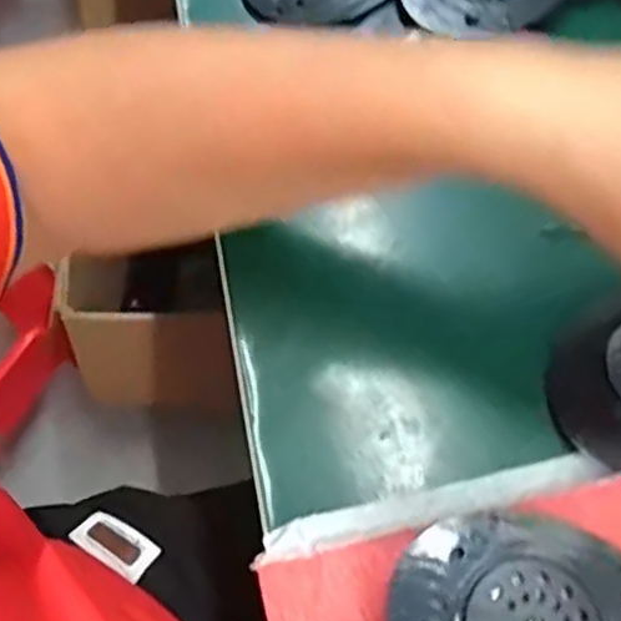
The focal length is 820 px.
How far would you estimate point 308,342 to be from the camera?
17.85 inches

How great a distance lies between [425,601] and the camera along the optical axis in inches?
10.19

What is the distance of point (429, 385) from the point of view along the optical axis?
45.0cm

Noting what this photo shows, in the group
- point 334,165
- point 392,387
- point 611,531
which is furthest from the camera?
point 392,387

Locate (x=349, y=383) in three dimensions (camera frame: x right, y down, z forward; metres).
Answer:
(0.022, 0.041, 0.457)

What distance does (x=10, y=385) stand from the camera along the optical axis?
0.923 metres

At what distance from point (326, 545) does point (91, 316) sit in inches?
21.01

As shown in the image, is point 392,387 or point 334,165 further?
point 392,387

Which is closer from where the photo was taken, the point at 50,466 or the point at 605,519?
the point at 605,519

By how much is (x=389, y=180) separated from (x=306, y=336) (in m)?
0.211

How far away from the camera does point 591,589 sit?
25.8cm

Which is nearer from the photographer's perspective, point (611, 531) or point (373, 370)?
point (611, 531)

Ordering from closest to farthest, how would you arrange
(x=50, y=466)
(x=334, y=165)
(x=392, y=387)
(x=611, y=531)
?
(x=334, y=165) < (x=611, y=531) < (x=392, y=387) < (x=50, y=466)

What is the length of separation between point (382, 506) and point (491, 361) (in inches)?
6.26

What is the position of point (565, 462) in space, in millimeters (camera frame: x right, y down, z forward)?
(95, 57, 310)

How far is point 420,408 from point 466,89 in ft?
0.834

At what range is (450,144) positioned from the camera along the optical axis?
0.227 metres

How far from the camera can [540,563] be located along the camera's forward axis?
0.261m

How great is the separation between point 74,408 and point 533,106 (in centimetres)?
89.3

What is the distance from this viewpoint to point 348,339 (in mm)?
451

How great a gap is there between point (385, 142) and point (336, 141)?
0.015 meters

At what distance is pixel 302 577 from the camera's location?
289mm

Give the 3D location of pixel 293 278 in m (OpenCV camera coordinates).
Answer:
(-0.009, -0.017, 0.441)
